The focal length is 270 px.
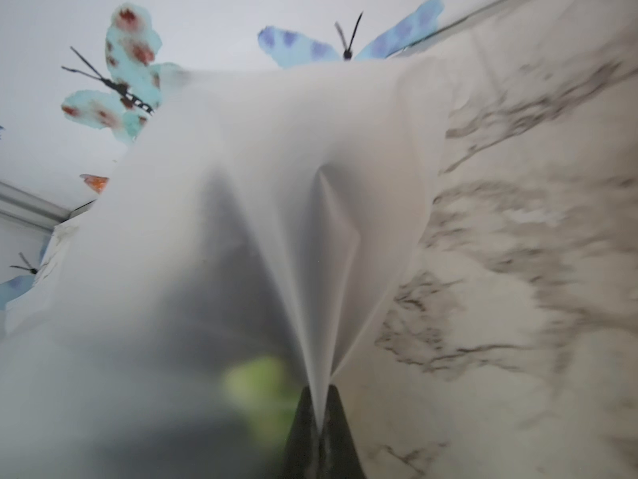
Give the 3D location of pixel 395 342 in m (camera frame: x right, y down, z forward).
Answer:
(0.037, 0.046, 0.129)

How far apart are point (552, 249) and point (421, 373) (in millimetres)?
75

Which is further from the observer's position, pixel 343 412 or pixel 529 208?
pixel 529 208

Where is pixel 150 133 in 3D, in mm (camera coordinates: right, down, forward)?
(-167, -98, 263)

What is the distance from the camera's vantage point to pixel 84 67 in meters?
0.227

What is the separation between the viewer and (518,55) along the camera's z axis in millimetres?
158

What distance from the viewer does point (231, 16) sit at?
7.80 inches

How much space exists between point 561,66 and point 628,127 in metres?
0.046

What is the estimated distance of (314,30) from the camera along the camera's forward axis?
0.205 m

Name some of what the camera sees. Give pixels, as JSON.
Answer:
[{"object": "bag", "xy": [312, 290]}]

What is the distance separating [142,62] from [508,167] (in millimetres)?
279

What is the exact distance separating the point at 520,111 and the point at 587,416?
13.2cm

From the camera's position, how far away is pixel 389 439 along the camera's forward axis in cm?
11.6

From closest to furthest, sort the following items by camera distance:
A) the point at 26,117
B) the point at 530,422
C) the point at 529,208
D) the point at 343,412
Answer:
the point at 343,412 → the point at 530,422 → the point at 529,208 → the point at 26,117

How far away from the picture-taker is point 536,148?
0.136 m

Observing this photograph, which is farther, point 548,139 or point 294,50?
point 294,50

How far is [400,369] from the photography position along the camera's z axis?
12.4 cm

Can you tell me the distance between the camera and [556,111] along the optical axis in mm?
138
